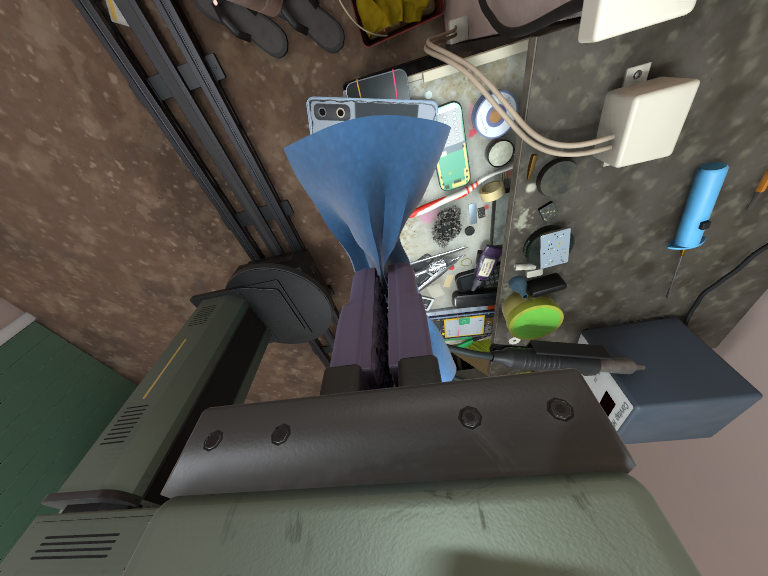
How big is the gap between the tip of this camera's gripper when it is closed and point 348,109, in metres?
0.304

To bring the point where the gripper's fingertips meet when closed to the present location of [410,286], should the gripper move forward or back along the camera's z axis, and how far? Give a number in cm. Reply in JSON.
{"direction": "back", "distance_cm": 2.7}

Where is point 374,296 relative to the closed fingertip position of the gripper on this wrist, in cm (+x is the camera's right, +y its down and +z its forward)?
(-0.7, -0.1, -2.6)

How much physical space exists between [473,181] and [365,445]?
1.365ft

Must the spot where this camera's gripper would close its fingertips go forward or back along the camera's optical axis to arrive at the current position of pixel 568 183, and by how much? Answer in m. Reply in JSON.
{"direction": "forward", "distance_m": 0.182}

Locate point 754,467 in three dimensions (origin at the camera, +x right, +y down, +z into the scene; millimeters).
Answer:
(707, 343, 517)

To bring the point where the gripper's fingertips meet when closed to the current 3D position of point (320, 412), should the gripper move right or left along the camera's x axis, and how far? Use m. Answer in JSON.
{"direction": "left", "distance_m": 0.018}

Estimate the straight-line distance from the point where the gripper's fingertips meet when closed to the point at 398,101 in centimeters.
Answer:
30.2

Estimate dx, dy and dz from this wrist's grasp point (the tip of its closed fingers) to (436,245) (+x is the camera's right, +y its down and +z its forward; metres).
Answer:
(0.089, -0.078, 0.341)

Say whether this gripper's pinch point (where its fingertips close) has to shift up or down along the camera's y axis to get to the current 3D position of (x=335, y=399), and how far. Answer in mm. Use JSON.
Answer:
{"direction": "down", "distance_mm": 23}

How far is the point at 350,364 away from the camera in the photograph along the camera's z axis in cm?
8.2

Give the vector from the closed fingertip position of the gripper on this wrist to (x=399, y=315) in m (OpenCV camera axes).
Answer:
(0.002, 0.005, -0.039)

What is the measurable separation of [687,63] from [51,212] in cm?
184.4

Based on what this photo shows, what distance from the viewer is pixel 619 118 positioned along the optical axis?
25.3 centimetres

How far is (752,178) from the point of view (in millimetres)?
318

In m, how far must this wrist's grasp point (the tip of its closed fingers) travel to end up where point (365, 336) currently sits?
0.044

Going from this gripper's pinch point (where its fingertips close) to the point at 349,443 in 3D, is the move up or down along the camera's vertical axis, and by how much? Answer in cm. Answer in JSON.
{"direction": "down", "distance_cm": 2.9}

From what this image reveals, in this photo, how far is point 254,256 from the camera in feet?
3.909

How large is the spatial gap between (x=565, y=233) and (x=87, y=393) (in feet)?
8.403

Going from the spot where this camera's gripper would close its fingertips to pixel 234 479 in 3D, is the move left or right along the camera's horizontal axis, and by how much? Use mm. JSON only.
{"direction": "left", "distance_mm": 35}
